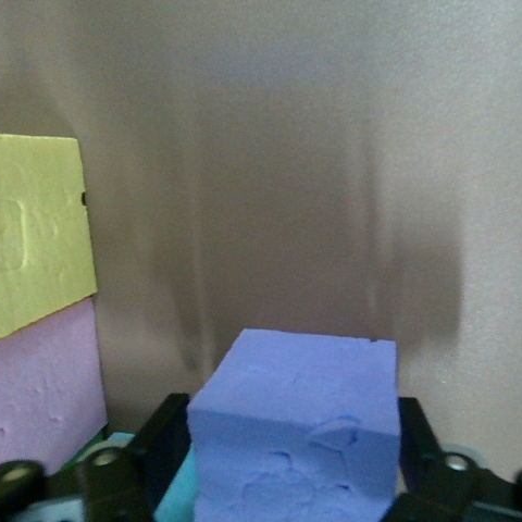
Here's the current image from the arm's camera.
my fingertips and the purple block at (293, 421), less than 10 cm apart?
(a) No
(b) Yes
(b) Yes
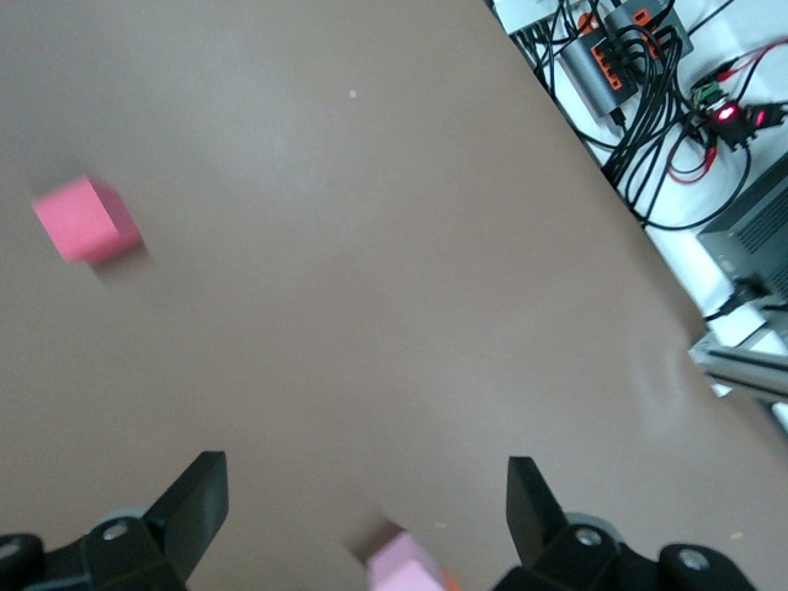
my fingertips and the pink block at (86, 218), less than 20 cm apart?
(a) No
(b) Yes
(a) No
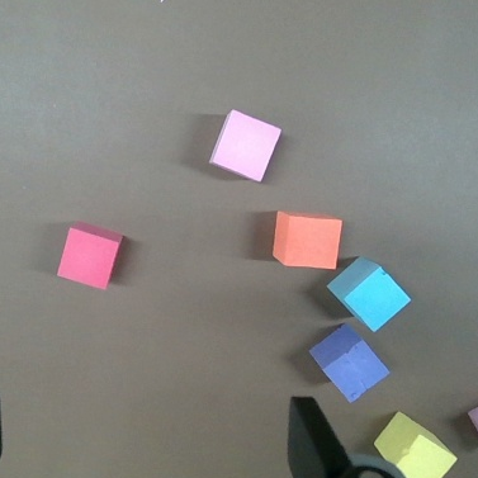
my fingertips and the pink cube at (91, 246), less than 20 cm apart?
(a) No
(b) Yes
(a) No
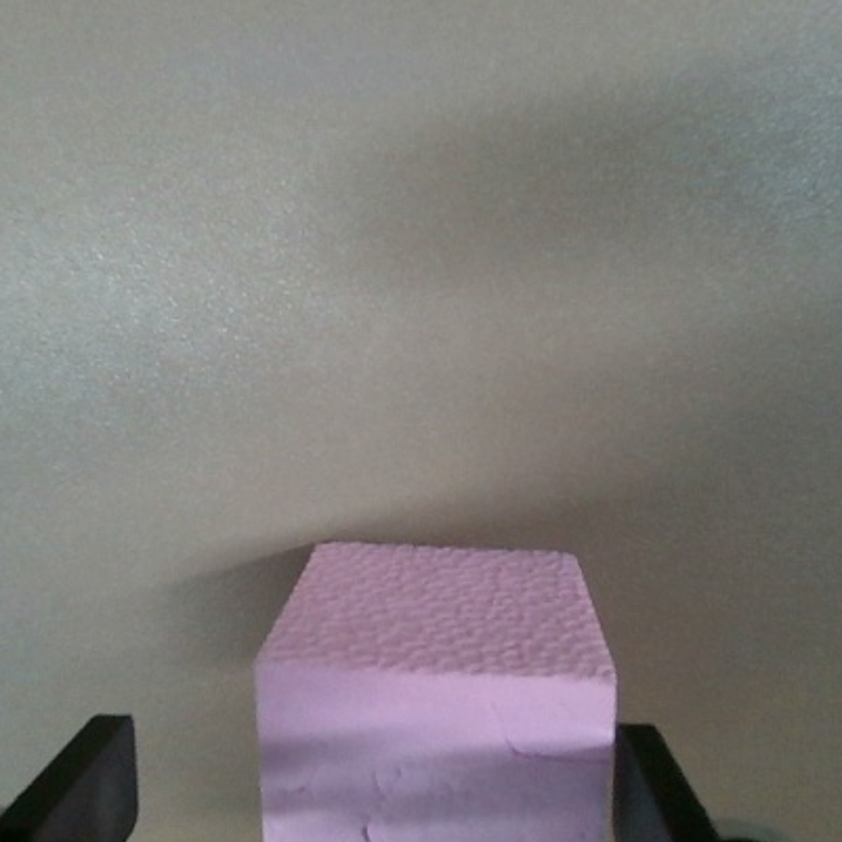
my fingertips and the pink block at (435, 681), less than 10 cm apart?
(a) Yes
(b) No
(a) Yes
